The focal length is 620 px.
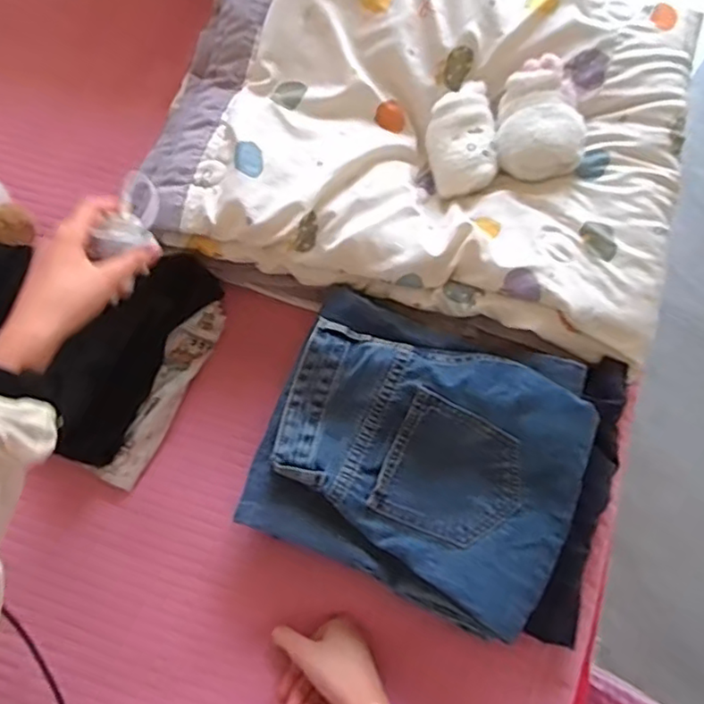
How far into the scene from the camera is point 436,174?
2.139 feet

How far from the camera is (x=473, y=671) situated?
58.2cm

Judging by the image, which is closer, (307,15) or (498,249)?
(498,249)

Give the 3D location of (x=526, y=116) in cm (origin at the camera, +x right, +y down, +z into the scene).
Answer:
(17.6, -23.8, 62.7)

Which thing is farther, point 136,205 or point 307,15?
point 307,15

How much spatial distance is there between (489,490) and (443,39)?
1.530 ft

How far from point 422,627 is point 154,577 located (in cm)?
26.8

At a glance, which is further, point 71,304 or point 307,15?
point 307,15

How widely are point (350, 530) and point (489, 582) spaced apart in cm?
13.0

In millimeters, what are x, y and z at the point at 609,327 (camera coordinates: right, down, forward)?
(249, -24, 600)

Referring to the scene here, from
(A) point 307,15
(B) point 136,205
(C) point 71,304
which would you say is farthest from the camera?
(A) point 307,15

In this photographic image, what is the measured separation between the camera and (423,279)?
61.2 centimetres

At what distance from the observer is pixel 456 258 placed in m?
0.603

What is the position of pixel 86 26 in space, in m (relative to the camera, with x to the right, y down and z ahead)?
(-0.354, -0.434, 0.827)

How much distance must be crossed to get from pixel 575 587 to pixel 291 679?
28.0 cm

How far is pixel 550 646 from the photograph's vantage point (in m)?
0.583

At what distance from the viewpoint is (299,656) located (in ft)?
1.855

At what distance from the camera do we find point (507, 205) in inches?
24.90

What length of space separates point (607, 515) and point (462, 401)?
8.08 inches

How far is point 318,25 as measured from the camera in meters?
0.660

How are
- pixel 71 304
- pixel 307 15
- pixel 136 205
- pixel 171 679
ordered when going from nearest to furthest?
pixel 71 304 → pixel 136 205 → pixel 171 679 → pixel 307 15

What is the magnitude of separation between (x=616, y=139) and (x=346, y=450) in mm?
430

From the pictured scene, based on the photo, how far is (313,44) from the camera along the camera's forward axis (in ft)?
2.176
